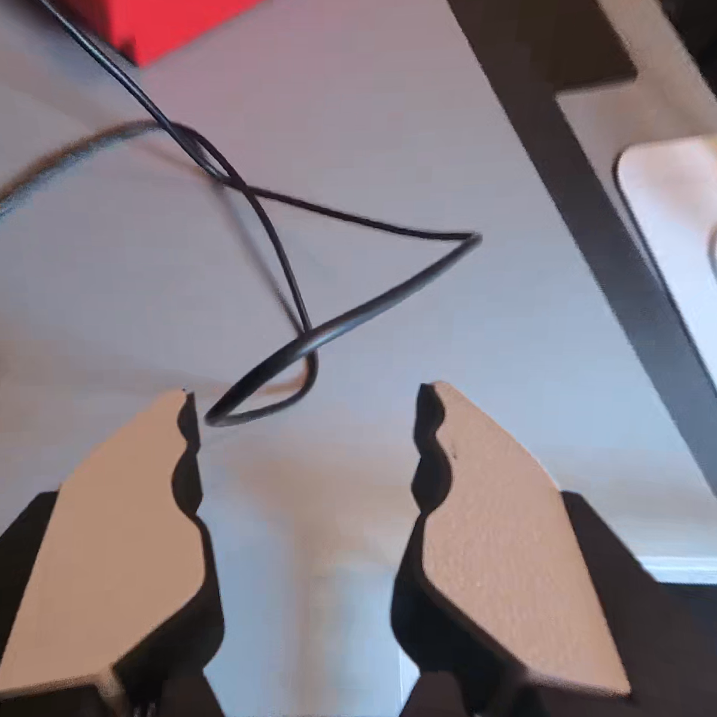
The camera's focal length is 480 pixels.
Q1. Does the surface at (x=628, y=446) or the dark strip @ (x=608, y=234) sit farther from the camera? Format: JSON
A1. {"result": "dark strip @ (x=608, y=234)"}

Q2. From this vantage point, how far off is the surface at (x=687, y=1) (centimeters)? Format: JSON
A2. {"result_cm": 192.9}

Q3. I need to know which of the surface at (x=484, y=619) and the surface at (x=692, y=488) is farther from the camera. Format: JSON
A3. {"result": "surface at (x=692, y=488)"}

Q4. From the camera, how far is the surface at (x=161, y=472) (centimeters)? Format: JSON
A4. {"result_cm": 8.9}

Q5. How far apart, point to point, are the dark strip @ (x=608, y=234) and the surface at (x=548, y=450) (centimeters)? Format: JSON
A5. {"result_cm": 16.6}

Q6. Compare the depth of the surface at (x=548, y=450) and the surface at (x=678, y=115). Which is farther? Format: JSON
A6. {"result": "surface at (x=678, y=115)"}

